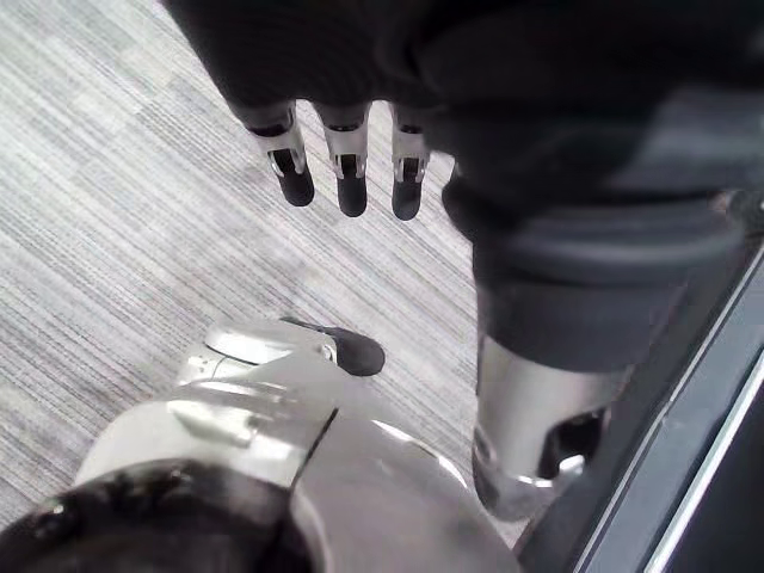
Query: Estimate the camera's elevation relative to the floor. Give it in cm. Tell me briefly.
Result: The camera is at 58.9 centimeters.
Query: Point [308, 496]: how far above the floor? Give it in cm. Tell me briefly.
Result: Its height is 47.0 centimeters.
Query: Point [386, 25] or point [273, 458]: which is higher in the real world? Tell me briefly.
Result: It's point [386, 25].
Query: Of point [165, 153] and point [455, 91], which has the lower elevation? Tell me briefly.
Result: It's point [165, 153].
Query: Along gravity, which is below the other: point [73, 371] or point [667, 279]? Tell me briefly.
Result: It's point [73, 371].
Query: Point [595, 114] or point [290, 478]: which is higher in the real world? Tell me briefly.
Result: Point [595, 114] is higher.
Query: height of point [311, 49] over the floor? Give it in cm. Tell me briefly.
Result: It's 52.1 centimeters up.
